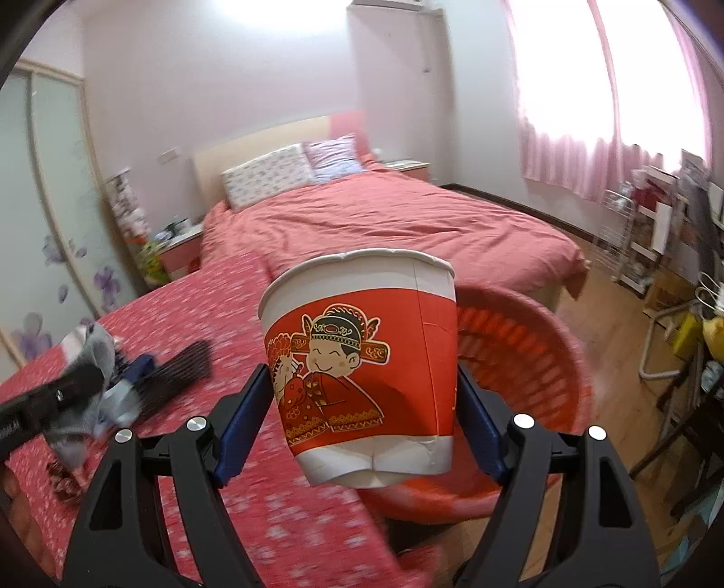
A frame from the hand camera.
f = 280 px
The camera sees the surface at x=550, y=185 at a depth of 184.5 cm.
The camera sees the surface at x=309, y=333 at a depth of 8.9 cm.
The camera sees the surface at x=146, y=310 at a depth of 40.3 cm.
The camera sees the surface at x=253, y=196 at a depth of 181.7 cm.
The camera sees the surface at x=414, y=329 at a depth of 8.6 cm.
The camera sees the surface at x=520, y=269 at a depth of 76.6 cm.
